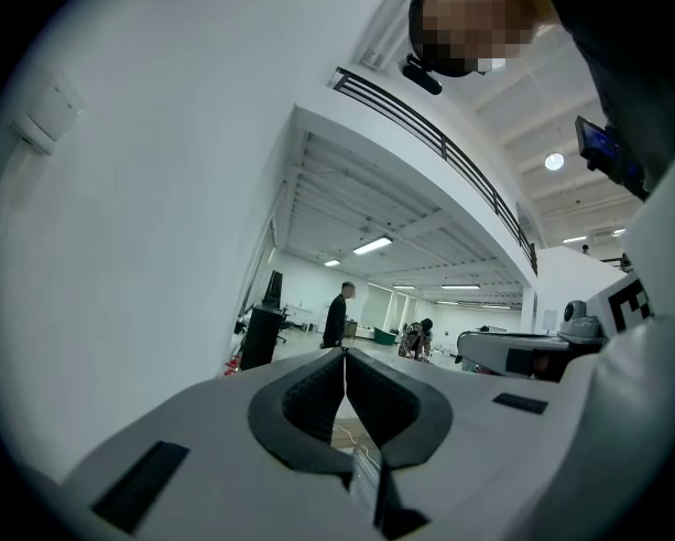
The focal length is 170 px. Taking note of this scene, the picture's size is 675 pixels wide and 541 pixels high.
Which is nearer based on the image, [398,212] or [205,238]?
[205,238]

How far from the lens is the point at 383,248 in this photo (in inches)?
153.57

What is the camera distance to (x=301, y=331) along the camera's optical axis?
5.864 metres

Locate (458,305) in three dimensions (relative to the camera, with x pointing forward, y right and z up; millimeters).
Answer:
(5918, 5029, -1484)

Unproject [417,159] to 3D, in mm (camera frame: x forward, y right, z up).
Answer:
(1249, 725, 1013)

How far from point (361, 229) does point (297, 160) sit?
1315mm

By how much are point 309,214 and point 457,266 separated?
3543 millimetres

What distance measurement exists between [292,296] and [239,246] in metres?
4.824

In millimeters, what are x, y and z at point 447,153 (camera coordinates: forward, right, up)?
(1770, 1529, 1637)

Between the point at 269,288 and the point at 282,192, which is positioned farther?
the point at 269,288

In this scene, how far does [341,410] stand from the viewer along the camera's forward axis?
185.0cm

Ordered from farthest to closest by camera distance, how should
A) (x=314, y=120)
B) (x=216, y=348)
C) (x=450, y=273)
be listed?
1. (x=450, y=273)
2. (x=216, y=348)
3. (x=314, y=120)

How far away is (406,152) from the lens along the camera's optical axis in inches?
47.66

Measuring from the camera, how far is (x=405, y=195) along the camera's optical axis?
1926 millimetres

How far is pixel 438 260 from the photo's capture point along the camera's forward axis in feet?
11.671

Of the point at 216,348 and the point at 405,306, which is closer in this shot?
the point at 216,348

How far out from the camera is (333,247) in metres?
4.971

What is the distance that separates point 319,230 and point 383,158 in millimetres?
2837

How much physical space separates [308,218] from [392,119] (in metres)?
2.425

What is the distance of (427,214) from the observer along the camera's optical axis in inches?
83.59

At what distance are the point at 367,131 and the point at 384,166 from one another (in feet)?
1.140

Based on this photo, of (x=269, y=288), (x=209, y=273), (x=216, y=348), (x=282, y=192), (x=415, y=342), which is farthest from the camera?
(x=269, y=288)

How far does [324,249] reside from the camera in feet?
17.781
